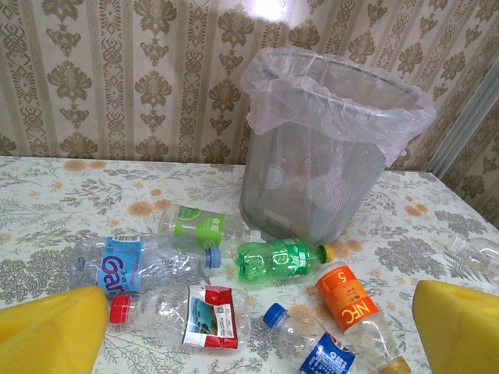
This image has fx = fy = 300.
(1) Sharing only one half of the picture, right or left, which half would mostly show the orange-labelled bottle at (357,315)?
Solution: right
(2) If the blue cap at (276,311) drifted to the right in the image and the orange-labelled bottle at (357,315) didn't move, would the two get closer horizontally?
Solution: yes
